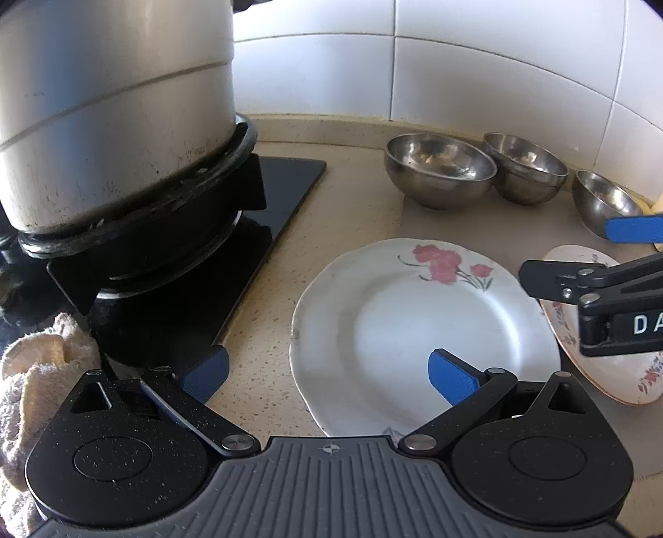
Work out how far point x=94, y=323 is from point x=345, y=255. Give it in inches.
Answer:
Approximately 8.5 in.
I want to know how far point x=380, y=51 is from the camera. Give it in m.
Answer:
Close to 0.315 m.
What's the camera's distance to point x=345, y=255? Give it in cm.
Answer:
It's about 22.9 cm away.
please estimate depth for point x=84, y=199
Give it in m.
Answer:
0.133 m from the camera.
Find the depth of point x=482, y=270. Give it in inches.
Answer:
8.7 in, roughly.
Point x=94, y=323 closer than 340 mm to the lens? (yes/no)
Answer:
yes
